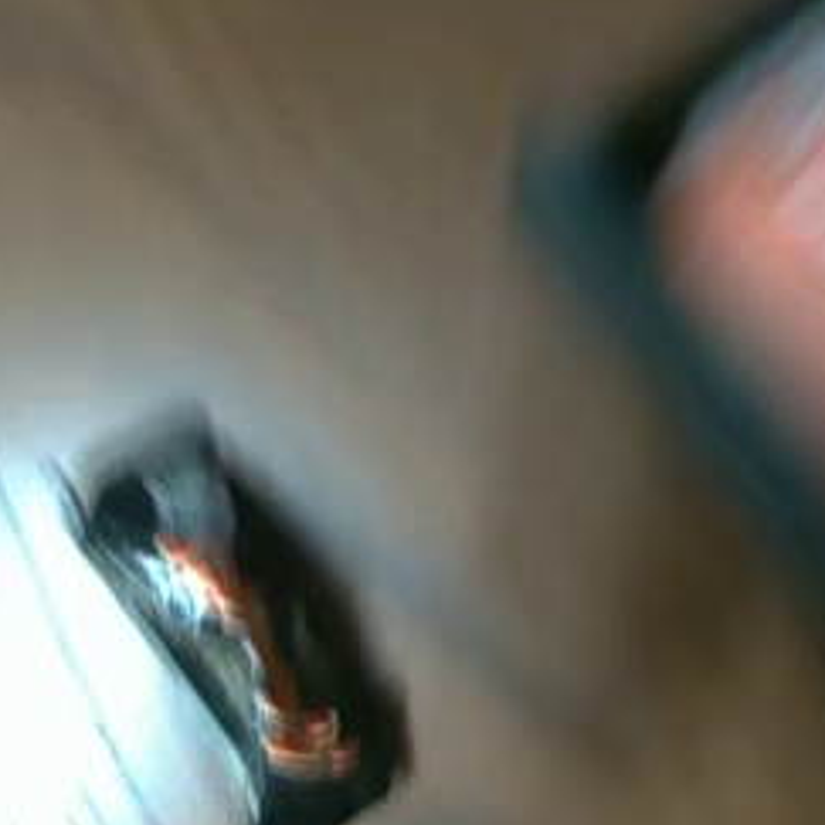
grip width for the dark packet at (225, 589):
4cm
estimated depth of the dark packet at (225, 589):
20cm
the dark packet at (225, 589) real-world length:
9cm
